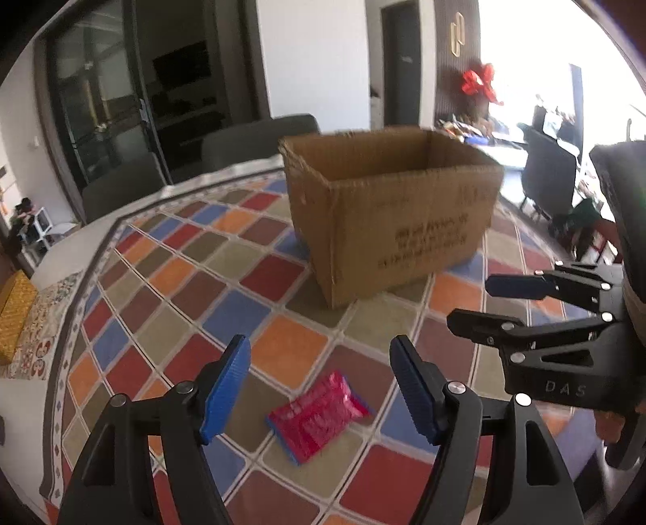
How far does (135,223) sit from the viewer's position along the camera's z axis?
47.5cm

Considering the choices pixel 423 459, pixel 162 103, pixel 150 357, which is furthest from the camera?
pixel 162 103

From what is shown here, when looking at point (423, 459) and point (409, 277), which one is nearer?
point (423, 459)

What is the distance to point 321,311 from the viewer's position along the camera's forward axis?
10.75 inches

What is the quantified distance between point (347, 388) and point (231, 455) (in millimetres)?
123

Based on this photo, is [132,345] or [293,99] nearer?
[132,345]

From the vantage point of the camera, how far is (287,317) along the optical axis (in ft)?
0.887

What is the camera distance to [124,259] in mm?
379

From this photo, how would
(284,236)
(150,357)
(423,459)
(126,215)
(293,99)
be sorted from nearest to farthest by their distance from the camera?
(423,459) < (150,357) < (284,236) < (126,215) < (293,99)

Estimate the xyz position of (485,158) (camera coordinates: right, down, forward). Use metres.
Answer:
(0.203, -0.143, 0.232)

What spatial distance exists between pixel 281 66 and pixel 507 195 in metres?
2.269

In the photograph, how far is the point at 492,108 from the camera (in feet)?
5.873

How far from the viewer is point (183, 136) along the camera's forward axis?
247.0 cm

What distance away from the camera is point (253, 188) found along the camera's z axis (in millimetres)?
508

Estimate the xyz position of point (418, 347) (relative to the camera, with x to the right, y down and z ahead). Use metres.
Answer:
(0.100, 0.074, 0.231)

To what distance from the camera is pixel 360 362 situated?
0.227 metres

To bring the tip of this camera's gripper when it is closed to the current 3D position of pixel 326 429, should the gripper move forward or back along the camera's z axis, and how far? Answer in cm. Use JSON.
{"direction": "forward", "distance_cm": 4.4}

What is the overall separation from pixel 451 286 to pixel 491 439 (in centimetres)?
19.1

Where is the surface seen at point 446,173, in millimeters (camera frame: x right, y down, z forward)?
(110, -88, 183)

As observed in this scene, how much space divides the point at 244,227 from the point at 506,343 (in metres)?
0.394

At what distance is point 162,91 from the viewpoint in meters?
2.092

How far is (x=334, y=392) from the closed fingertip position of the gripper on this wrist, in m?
0.092

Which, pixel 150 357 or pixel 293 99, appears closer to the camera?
pixel 150 357

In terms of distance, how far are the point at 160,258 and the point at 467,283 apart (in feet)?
1.562

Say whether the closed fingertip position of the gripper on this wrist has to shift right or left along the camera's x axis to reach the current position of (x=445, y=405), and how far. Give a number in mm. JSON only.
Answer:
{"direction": "right", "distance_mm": 42}

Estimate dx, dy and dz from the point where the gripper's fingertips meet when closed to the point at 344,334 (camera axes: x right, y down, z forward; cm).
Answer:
(2.5, 2.6, 12.0)

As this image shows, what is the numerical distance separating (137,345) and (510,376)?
1.191 feet
